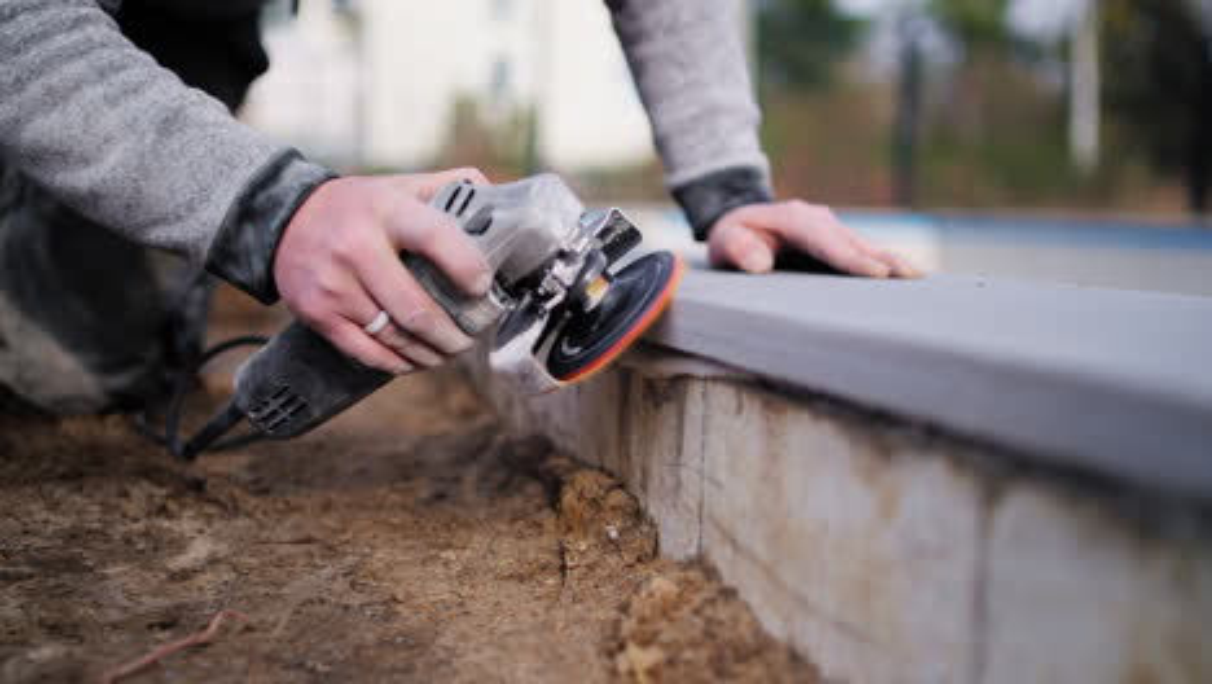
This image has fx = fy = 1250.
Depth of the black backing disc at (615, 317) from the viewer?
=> about 69.4 centimeters
